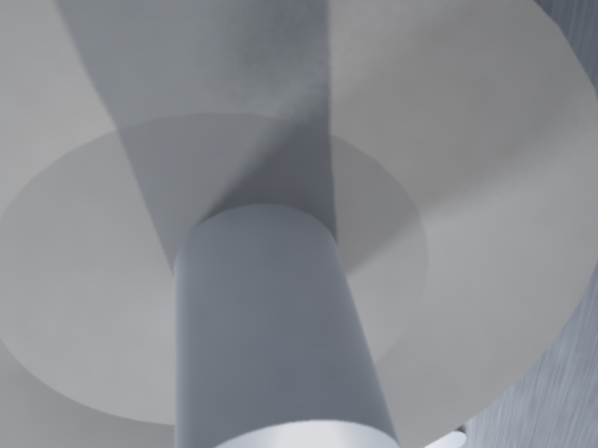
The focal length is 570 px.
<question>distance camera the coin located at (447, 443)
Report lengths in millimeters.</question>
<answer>240 millimeters.</answer>
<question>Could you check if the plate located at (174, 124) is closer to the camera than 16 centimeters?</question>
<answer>Yes.</answer>
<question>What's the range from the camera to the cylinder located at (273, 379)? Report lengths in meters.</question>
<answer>0.101 meters.</answer>
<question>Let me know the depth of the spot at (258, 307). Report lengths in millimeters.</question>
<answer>115 millimeters.</answer>
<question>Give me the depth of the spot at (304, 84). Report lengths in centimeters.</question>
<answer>11.9 centimeters.</answer>
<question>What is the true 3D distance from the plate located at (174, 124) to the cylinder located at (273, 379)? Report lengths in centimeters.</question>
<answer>5.9 centimeters.</answer>
